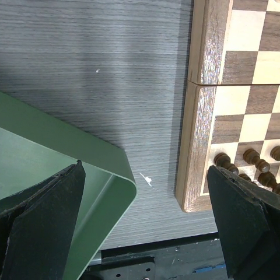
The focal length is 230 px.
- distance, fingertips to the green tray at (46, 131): 82 mm
